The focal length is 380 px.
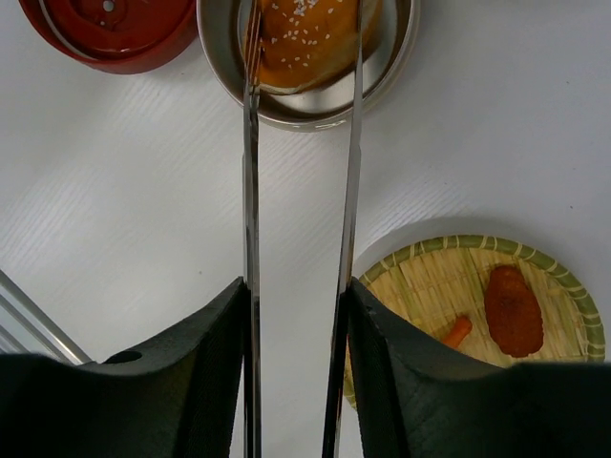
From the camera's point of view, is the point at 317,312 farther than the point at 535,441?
Yes

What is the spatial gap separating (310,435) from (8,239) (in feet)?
1.046

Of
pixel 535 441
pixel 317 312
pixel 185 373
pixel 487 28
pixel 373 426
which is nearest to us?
pixel 535 441

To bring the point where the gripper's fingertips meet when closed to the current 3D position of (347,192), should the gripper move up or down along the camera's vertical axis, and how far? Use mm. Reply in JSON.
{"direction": "up", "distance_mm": 47}

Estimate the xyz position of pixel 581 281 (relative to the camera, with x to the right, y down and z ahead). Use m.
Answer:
(0.185, 0.033, 0.247)

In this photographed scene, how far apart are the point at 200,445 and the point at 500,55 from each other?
0.246 meters

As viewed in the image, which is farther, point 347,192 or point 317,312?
point 317,312

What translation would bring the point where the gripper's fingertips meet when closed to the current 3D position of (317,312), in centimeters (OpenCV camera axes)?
(1.3, 4.2, 14.2)

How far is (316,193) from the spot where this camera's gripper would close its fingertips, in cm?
12.4

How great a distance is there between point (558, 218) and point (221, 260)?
9.33 inches

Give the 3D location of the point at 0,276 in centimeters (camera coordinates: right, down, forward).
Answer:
(-28.1, 4.1, 34.1)

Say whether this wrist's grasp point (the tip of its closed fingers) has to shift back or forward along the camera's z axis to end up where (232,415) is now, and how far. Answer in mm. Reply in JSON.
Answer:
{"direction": "back", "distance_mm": 37}

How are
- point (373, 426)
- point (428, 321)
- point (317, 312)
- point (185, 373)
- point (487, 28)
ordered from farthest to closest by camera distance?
point (317, 312), point (428, 321), point (487, 28), point (373, 426), point (185, 373)

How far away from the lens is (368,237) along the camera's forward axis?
0.871ft

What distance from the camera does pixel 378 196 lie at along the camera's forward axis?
25.6cm

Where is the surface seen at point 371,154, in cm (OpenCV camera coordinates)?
(4.4, -5.2, 24.8)

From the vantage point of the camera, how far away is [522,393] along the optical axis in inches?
1.46

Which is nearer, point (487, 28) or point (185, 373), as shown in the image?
point (185, 373)

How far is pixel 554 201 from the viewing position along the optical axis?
0.774 feet

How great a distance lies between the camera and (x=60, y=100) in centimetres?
27.8

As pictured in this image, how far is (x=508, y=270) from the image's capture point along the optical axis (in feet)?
0.771

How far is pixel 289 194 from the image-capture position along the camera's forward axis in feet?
0.875

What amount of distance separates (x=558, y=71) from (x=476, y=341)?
18.1 centimetres

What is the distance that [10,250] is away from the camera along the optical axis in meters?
0.330

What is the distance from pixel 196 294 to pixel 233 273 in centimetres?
4.0

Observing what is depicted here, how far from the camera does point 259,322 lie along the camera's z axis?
11.80 inches

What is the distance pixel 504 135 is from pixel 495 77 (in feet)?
0.115
